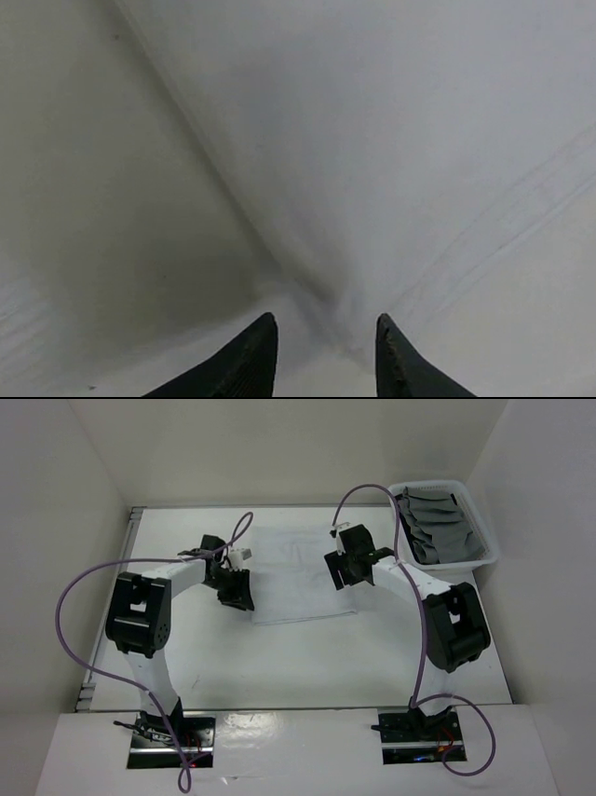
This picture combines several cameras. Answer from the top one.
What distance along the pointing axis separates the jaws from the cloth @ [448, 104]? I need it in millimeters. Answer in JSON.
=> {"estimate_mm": 55}
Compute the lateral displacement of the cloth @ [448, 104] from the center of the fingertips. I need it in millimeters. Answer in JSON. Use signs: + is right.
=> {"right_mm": 37}
